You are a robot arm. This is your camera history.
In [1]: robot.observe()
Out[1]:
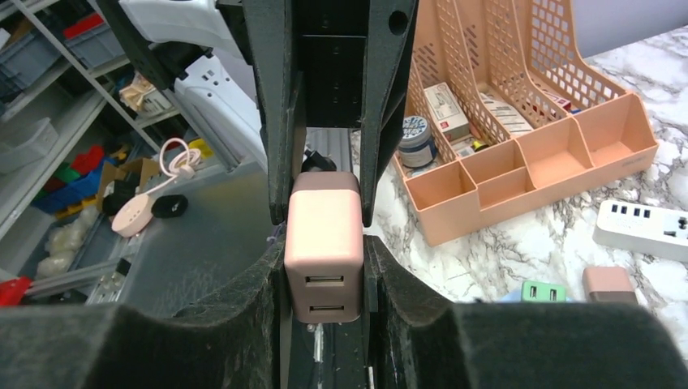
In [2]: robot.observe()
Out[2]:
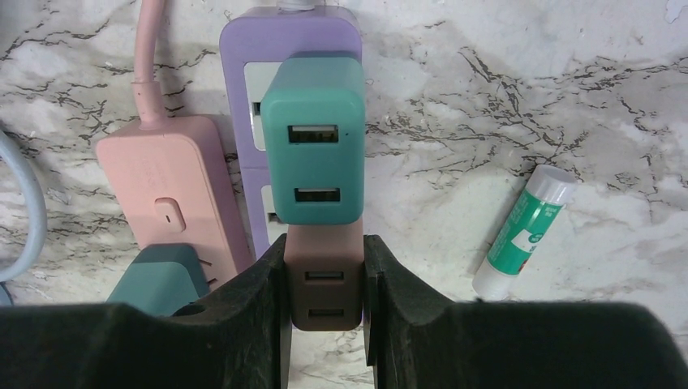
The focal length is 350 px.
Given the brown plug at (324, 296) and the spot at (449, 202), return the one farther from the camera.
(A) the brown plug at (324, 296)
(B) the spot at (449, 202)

B

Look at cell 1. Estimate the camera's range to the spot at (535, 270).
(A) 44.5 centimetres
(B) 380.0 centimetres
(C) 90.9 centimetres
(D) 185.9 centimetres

A

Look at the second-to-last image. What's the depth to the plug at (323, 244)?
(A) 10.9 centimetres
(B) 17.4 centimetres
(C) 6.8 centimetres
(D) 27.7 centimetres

A

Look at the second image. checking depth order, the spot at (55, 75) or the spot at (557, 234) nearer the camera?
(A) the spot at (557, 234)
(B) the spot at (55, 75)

B

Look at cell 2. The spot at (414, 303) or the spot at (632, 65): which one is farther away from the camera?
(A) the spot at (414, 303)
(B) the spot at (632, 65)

B

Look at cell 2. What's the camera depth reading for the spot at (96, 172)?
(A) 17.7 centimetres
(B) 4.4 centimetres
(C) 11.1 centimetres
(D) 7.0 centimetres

A

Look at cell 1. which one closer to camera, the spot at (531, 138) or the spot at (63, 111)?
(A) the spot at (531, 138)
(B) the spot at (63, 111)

A

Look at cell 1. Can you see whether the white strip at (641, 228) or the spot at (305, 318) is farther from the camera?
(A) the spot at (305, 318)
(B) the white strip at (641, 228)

B

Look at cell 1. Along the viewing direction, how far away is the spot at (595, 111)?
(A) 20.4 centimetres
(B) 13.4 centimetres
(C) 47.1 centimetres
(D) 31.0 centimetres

C

